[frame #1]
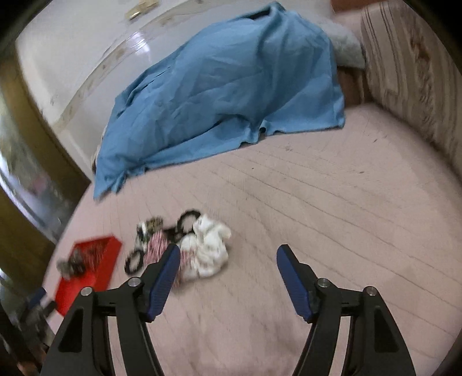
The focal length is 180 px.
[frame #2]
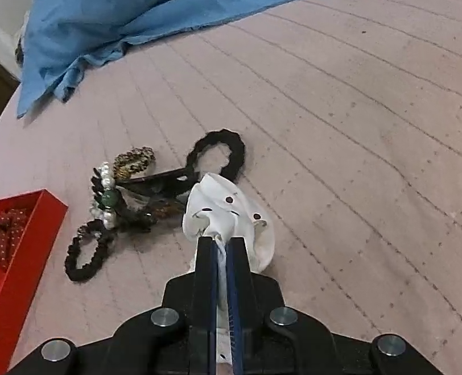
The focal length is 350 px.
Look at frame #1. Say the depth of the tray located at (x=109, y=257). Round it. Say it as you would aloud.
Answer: twelve inches
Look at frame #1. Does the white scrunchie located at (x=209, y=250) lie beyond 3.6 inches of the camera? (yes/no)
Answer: yes
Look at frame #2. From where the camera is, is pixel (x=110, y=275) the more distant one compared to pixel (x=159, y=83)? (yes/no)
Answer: no
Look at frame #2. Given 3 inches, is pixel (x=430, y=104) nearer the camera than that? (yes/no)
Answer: no
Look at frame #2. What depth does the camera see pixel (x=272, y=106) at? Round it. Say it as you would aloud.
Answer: ten inches
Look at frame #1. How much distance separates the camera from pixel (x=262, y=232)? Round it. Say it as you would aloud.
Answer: ten inches
